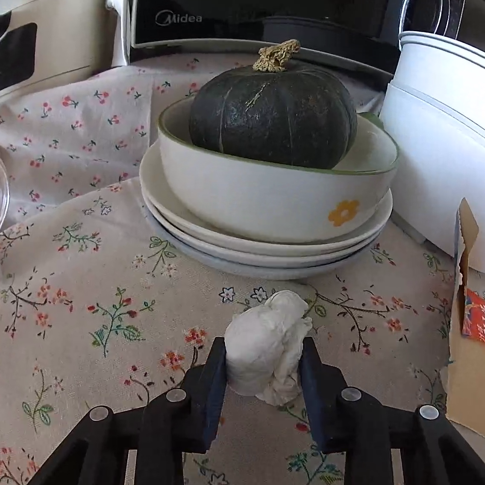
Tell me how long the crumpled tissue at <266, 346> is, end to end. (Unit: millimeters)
Tip to tip, the crumpled tissue at <266, 346> measures about 48 mm.

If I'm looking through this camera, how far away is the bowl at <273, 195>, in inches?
In camera coordinates, the bowl at <273, 195> has a depth of 4.0 in.

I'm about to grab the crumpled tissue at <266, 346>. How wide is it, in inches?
Measured across, the crumpled tissue at <266, 346> comes to 1.3 in.

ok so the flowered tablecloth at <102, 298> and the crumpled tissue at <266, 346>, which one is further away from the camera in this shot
Of the flowered tablecloth at <102, 298> and the crumpled tissue at <266, 346>, the one farther from the camera is the flowered tablecloth.

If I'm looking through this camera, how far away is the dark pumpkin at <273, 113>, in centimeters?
Relative to the camera, the dark pumpkin at <273, 113> sits at a depth of 10.0 cm.

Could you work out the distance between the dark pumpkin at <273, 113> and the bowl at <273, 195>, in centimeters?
In the real scene, the dark pumpkin at <273, 113> and the bowl at <273, 195> are separated by 3.9 cm, point to point.

